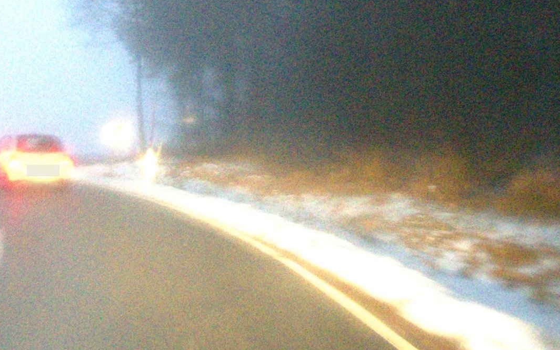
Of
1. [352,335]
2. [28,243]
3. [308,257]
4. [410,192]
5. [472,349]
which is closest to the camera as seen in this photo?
[472,349]

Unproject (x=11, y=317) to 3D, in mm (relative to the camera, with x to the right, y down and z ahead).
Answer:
(-2233, 1129, 7008)

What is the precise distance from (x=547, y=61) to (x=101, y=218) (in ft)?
27.7

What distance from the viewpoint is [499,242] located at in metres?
11.8

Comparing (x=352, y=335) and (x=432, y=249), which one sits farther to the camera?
(x=432, y=249)

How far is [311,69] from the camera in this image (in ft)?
75.6

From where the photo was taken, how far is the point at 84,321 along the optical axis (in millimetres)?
6946

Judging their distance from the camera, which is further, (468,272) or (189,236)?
(189,236)

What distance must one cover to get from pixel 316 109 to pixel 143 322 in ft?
71.8

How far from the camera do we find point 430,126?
1806 cm

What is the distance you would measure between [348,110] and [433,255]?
9432 millimetres

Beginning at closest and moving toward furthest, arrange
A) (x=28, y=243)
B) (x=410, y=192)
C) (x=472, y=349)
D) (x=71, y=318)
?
(x=472, y=349), (x=71, y=318), (x=28, y=243), (x=410, y=192)

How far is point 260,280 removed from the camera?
8.61 meters

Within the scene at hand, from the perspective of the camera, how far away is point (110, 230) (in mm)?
12709

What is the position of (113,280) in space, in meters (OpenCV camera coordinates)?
(-1.71, 1.04, 8.73)

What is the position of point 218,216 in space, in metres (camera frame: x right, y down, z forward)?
(-1.05, 0.66, 14.33)

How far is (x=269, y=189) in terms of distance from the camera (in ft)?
70.0

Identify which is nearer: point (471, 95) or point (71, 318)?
point (71, 318)

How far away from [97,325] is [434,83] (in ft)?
42.5

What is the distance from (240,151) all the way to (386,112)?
17.7 m

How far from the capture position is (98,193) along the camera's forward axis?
975 inches

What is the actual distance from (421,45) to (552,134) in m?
3.93

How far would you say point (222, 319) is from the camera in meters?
7.02
